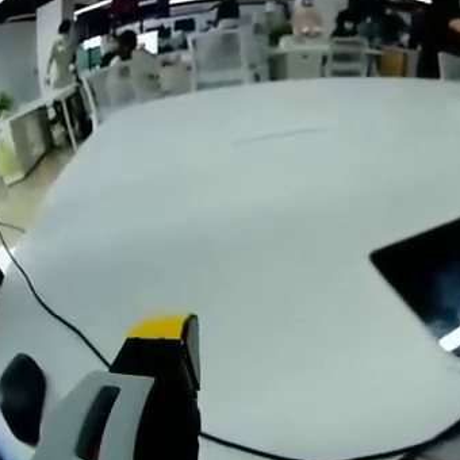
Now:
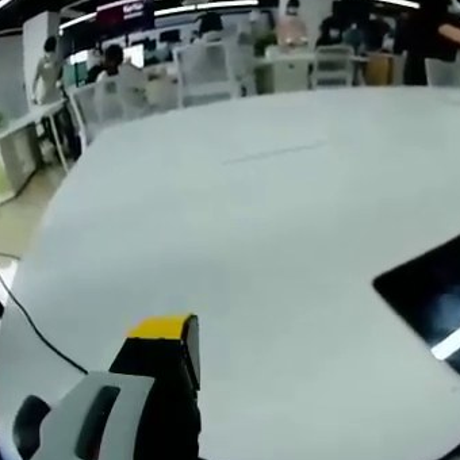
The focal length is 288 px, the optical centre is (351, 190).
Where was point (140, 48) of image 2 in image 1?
[154, 34]
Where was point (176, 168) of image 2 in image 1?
[186, 146]
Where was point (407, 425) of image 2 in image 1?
[398, 401]
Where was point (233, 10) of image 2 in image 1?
[248, 0]
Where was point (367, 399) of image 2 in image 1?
[358, 372]
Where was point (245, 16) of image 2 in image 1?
[261, 7]
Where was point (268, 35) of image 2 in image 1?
[283, 26]
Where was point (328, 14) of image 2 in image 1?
[343, 6]
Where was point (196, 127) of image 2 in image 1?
[208, 110]
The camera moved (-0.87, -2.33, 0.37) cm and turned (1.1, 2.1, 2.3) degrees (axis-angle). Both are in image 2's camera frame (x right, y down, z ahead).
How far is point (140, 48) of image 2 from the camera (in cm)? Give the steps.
In image 1: (154, 34)
Lens distortion: too large to triangulate
Depth by eye ≈ 196.6 cm
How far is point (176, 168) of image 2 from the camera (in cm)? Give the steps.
In image 1: (186, 146)
Lens distortion: too large to triangulate
Depth by eye ≈ 52.0 cm
